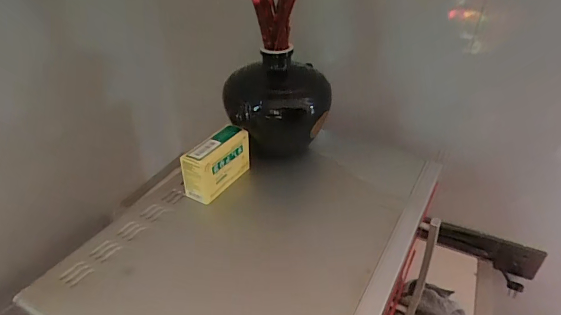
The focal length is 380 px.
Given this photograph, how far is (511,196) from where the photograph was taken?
952mm

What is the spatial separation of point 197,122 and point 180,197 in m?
0.571

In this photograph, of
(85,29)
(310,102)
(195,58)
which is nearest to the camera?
(310,102)

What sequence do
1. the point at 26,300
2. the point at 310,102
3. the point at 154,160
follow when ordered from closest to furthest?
the point at 26,300 → the point at 310,102 → the point at 154,160

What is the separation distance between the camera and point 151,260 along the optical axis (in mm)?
472

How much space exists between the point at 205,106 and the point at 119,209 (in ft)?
1.084

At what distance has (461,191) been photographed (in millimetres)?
930

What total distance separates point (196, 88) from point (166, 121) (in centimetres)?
22.8

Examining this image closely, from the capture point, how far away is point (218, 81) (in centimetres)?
87.1

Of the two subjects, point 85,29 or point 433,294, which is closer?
point 433,294

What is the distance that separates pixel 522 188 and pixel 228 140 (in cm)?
80.2

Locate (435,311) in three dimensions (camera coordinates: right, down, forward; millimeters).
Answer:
(272, 270, 668)

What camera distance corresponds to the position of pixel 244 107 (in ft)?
1.786

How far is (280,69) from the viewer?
1.794 ft

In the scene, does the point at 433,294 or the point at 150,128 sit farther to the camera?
the point at 150,128

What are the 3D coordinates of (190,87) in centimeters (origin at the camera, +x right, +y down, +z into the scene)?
(-21.8, -16.9, 92.6)

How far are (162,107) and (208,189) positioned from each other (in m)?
0.590

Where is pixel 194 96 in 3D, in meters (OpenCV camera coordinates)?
(-0.216, -0.153, 0.959)

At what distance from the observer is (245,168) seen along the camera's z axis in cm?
58.4

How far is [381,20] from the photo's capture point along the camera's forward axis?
0.763 meters

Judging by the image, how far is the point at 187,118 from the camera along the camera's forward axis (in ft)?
3.521

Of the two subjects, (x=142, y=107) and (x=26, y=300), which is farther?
(x=142, y=107)

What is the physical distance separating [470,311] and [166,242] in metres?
0.595
